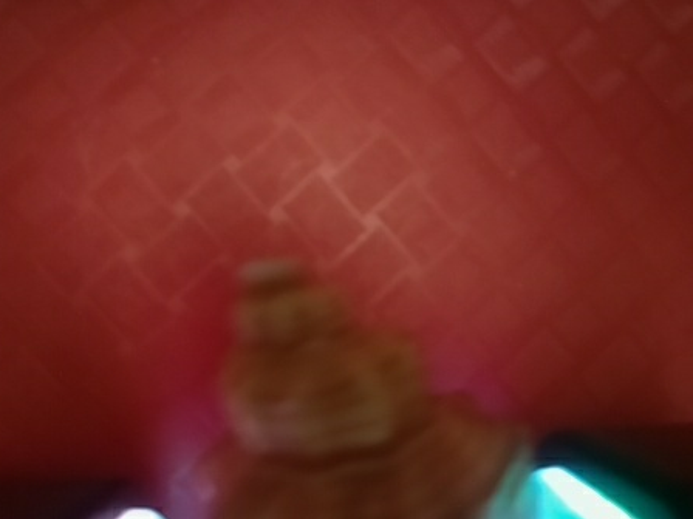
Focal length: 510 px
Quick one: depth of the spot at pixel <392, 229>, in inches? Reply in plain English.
The spot at pixel <392, 229> sits 2.9 in from the camera.

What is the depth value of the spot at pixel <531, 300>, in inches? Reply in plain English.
From the look of it, the spot at pixel <531, 300> is 2.9 in from the camera.

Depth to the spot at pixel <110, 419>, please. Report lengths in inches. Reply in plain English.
The spot at pixel <110, 419> lies at roughly 2.7 in from the camera.

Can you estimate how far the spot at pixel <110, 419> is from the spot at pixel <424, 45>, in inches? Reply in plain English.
The spot at pixel <424, 45> and the spot at pixel <110, 419> sit about 2.7 in from each other.

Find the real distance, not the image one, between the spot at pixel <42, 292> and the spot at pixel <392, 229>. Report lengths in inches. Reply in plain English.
The spot at pixel <42, 292> and the spot at pixel <392, 229> sit about 1.9 in from each other.

